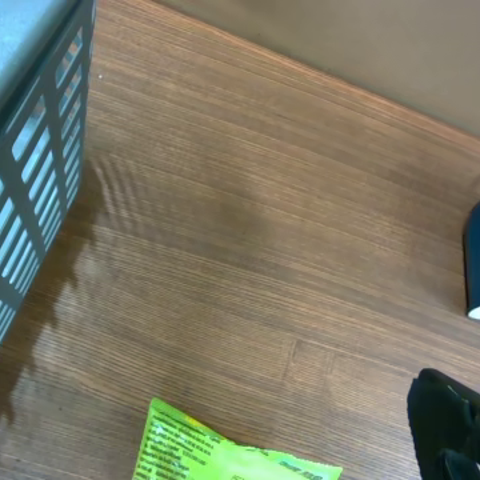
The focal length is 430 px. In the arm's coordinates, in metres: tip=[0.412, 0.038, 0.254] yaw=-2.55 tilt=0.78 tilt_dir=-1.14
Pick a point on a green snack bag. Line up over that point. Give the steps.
Green snack bag: pixel (184, 452)
Spot straight below the gripper: (142, 384)
Gap right in the picture ~ 0.031 m
Gap up in the picture ~ -0.046 m
Picture right, in the arm's axes = (cos(yaw), sin(yaw)) = (cos(-2.55), sin(-2.55)) = (-0.830, -0.558)
Picture up, in the arm's axes = (-sin(yaw), cos(yaw)) = (0.558, -0.830)
Move = gap right * picture right + gap up * picture up = 0.031 * (-0.830, -0.558) + (-0.046) * (0.558, -0.830) = (-0.051, 0.021) m
Goal = tip + move = (0.412, 0.038) + (-0.051, 0.021) = (0.361, 0.059) m
Distance to move = sqrt((-0.051)**2 + 0.021**2) = 0.055 m
Lined up to begin with (within 0.02 m)? 0.055 >= 0.02, so no
